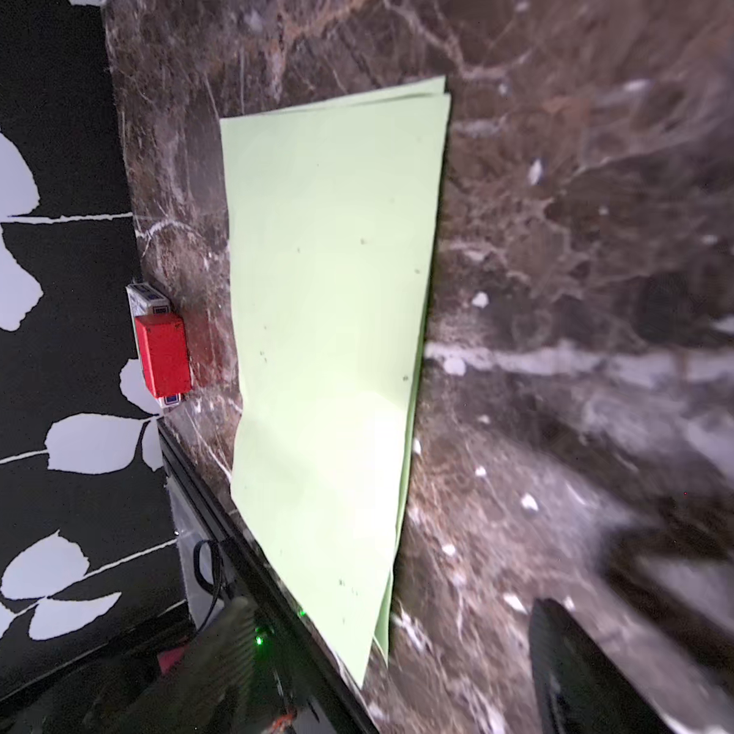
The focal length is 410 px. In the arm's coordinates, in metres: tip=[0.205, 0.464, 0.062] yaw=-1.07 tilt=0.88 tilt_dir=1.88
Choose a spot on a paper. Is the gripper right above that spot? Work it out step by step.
Paper: at (331, 169)
Where the gripper would land: (505, 529)
Error right in the image ≈ -0.080 m
Error up in the image ≈ 0.097 m
Image right, in the arm's axes = (cos(yaw), sin(yaw)) = (cos(-1.07), sin(-1.07)) = (0.480, -0.877)
Image up, in the arm's axes = (-sin(yaw), cos(yaw)) = (0.877, 0.480)
Move = error right × image right + error up × image up = -0.080 × (0.480, -0.877) + 0.097 × (0.877, 0.480) = (0.047, 0.117) m
New position = tip + move = (0.205, 0.464) + (0.047, 0.117) = (0.252, 0.581) m
Length of the move = √(0.047² + 0.117²) = 0.126 m
Lined up (within 0.02 m)? 0.126 ≥ 0.02, so no
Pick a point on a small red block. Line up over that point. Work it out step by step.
Small red block: at (159, 327)
Where the gripper would land: (505, 529)
Error right in the image ≈ -0.295 m
Error up in the image ≈ 0.012 m
Image right, in the arm's axes = (cos(yaw), sin(yaw)) = (cos(-1.07), sin(-1.07)) = (0.480, -0.877)
Image up, in the arm's axes = (-sin(yaw), cos(yaw)) = (0.877, 0.480)
Move = error right × image right + error up × image up = -0.295 × (0.480, -0.877) + 0.012 × (0.877, 0.480) = (-0.131, 0.264) m
New position = tip + move = (0.205, 0.464) + (-0.131, 0.264) = (0.074, 0.728) m
Length of the move = √((-0.131)² + 0.264²) = 0.295 m
Lined up to begin with (within 0.02 m)? 0.295 ≥ 0.02, so no
